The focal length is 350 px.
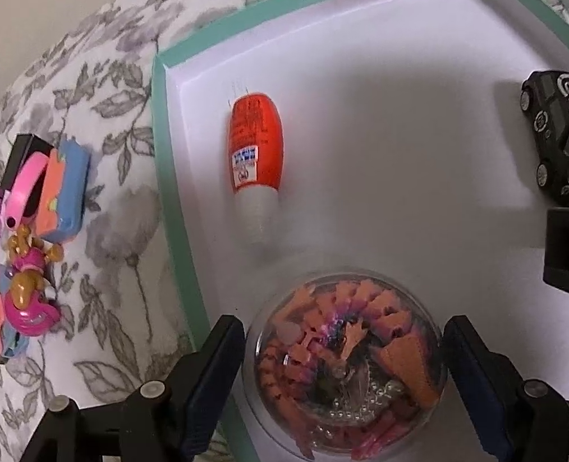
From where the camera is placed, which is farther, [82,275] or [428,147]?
[82,275]

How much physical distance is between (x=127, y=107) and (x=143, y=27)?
109 millimetres

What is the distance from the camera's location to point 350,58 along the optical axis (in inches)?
7.02

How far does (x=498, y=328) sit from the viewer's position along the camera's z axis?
0.114m

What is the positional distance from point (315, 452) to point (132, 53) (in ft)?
1.021

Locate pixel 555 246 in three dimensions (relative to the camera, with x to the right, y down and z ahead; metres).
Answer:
(0.060, 0.004, 0.060)

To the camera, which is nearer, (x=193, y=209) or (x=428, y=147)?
(x=428, y=147)

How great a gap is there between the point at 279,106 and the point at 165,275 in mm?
108

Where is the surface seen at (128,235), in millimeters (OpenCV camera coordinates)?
(-92, 2, 189)

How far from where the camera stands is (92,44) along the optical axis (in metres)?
0.296

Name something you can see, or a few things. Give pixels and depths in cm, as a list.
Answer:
- black toy car [564, 138]: 10.5 cm
- white cap [257, 213]: 14.5 cm

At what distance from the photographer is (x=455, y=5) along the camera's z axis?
17.3cm

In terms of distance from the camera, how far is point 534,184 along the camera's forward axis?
0.413 ft

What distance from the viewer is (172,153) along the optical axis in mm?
170

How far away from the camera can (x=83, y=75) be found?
27.4cm

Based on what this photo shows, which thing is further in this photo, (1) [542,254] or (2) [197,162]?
(2) [197,162]

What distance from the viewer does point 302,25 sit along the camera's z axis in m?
0.198

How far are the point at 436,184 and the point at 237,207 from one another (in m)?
0.088
